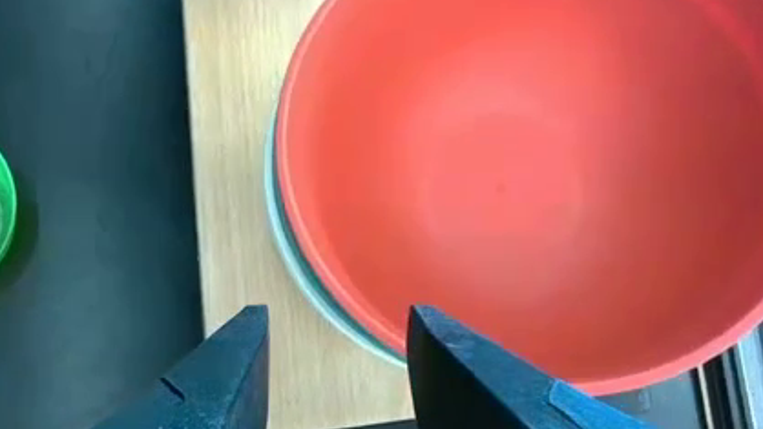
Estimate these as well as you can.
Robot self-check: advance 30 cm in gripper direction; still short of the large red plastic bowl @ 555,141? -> no
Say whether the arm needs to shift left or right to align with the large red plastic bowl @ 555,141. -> right
